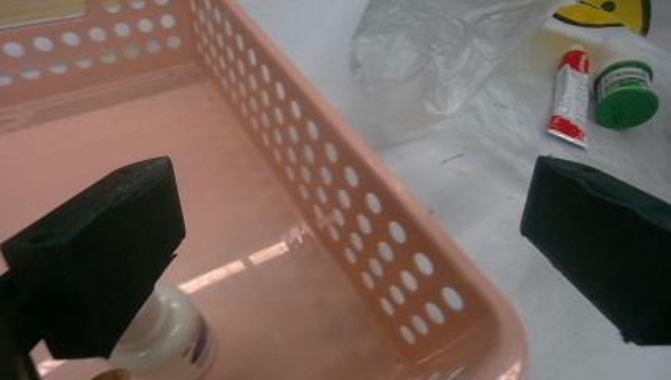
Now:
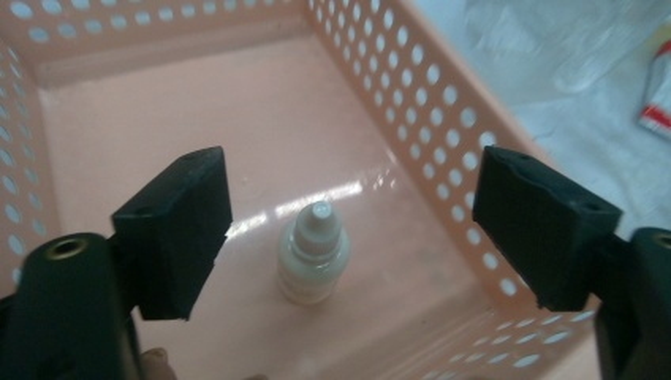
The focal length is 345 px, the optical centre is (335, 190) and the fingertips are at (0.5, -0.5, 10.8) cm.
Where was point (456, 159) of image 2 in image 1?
[352, 221]
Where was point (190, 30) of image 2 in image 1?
[84, 84]
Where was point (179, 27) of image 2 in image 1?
[72, 81]
